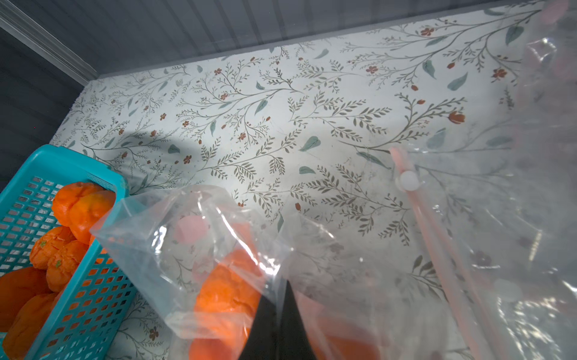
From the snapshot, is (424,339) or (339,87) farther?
(339,87)

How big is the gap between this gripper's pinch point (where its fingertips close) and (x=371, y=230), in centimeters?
16.5

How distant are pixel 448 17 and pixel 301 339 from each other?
441 millimetres

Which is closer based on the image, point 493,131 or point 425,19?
point 493,131

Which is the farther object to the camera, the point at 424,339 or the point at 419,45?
the point at 419,45

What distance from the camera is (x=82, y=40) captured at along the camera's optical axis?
1.800 ft

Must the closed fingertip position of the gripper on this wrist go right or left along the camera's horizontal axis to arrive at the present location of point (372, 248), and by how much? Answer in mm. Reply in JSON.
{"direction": "right", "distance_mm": 100}

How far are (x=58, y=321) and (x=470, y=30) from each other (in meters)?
0.58

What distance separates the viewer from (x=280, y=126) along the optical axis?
0.32 meters

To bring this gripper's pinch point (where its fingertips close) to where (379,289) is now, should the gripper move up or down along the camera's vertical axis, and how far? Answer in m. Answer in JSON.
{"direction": "down", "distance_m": 0.054}

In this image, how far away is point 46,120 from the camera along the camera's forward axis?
0.57 meters

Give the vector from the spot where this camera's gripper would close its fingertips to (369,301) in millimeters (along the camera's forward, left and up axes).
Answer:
(104, -88, -64)

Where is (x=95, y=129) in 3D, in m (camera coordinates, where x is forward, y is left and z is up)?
(0.499, 0.456, 0.109)

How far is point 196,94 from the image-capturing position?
424 mm

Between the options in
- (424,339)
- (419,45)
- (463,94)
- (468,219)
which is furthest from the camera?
(419,45)

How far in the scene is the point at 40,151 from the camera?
0.31m

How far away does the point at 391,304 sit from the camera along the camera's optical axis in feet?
0.64

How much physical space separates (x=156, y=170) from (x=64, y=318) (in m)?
0.23

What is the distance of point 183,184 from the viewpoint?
33.8cm

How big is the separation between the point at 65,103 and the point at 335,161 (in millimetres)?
817

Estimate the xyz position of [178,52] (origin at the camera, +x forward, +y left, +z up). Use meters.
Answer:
(0.523, 0.260, 0.300)

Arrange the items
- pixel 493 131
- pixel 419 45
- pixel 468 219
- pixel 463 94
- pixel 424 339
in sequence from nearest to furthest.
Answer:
1. pixel 424 339
2. pixel 468 219
3. pixel 493 131
4. pixel 463 94
5. pixel 419 45

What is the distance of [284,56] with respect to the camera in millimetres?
385

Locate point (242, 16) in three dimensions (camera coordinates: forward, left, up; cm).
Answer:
(41.1, 7.6, 30.5)

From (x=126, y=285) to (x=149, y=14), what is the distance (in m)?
0.51

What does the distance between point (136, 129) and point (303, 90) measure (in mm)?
369

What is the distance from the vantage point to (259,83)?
0.38 meters
